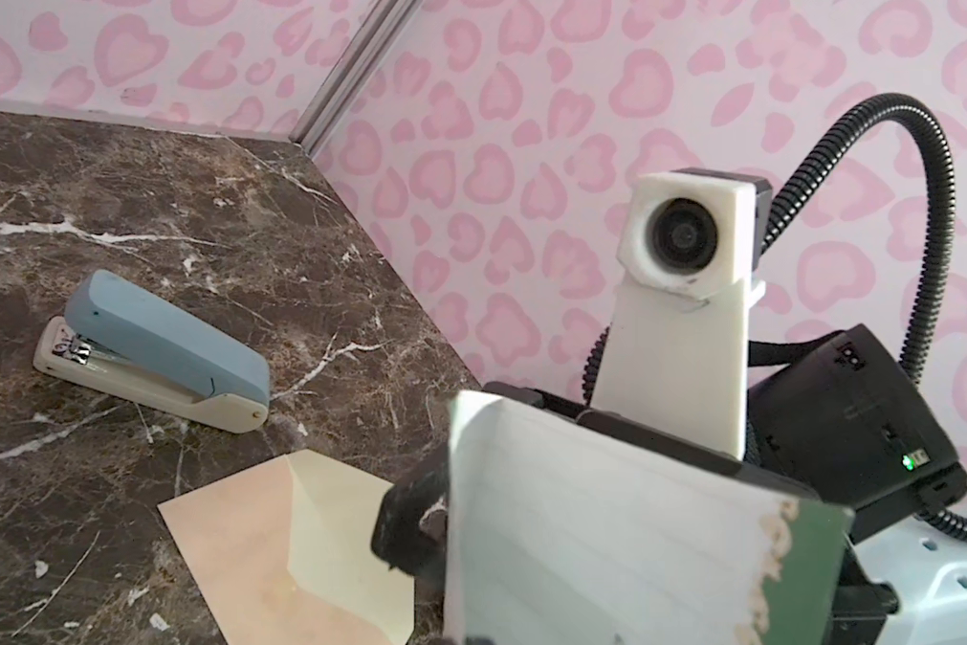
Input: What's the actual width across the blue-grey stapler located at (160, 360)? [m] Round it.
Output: Around 0.07 meters across.
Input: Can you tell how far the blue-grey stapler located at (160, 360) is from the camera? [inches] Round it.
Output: The depth is 17 inches.
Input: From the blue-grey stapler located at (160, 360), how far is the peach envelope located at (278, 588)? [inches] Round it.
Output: Straight line: 6 inches.
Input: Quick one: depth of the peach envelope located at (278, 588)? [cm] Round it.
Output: The depth is 43 centimeters.
